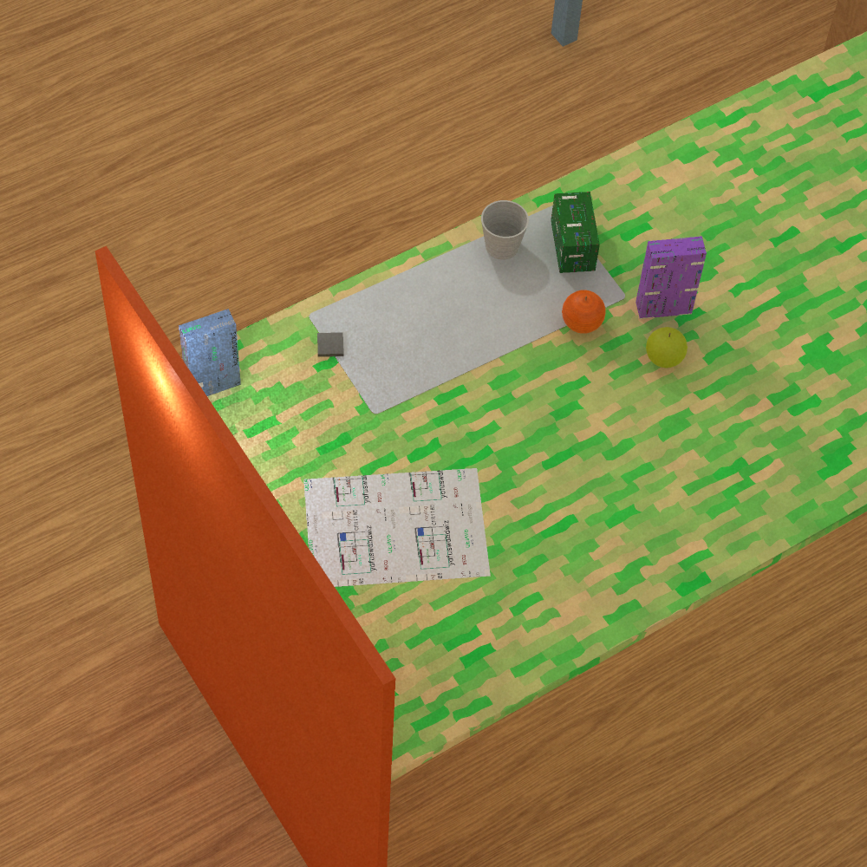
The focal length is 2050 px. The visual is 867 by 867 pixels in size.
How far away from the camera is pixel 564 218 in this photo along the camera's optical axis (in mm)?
3710

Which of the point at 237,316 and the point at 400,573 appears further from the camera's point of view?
the point at 237,316

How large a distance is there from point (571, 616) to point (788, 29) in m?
2.500

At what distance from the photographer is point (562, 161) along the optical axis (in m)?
5.091

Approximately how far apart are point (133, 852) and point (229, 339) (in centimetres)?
121.1

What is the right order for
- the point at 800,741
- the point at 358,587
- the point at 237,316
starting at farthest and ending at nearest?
1. the point at 237,316
2. the point at 800,741
3. the point at 358,587

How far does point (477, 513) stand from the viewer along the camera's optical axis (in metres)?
3.469

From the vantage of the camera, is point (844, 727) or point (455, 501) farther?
point (844, 727)

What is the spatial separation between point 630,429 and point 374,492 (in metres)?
0.463

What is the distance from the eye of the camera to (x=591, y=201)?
3.733 m

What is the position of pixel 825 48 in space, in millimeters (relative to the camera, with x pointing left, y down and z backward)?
(-988, -969, -5170)

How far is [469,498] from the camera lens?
3484 millimetres

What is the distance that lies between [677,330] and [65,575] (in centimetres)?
154.9

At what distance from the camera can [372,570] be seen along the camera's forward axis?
340.5cm

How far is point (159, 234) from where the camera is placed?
4.927 m

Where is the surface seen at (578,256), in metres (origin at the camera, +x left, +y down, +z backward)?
(-0.262, -0.320, -3.704)

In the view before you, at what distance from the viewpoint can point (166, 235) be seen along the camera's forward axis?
4926 mm
